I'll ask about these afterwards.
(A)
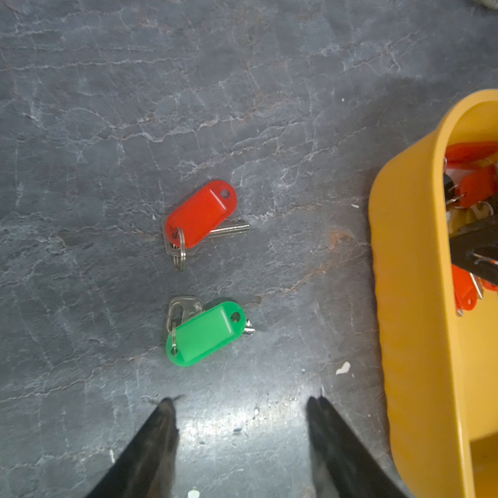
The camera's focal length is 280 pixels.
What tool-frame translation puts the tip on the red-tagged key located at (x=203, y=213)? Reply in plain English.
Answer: To get to the red-tagged key located at (x=203, y=213): 24 mm to the left, 32 mm up and 96 mm forward.
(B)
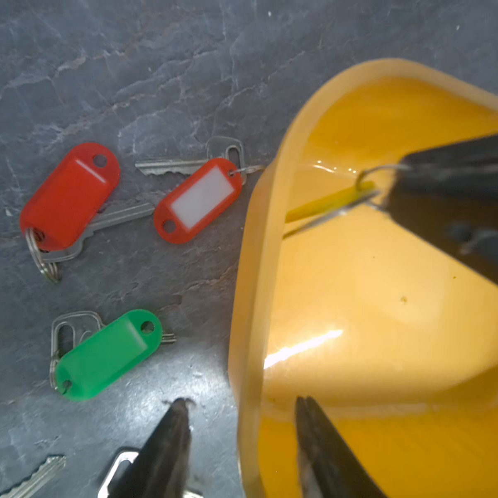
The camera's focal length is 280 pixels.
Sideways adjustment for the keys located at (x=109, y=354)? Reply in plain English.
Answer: I'd say 60 mm to the left.
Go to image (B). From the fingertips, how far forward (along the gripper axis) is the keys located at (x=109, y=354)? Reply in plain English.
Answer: 30 mm from the fingertips.
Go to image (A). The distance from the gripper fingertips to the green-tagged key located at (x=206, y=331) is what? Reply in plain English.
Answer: That's about 71 mm.
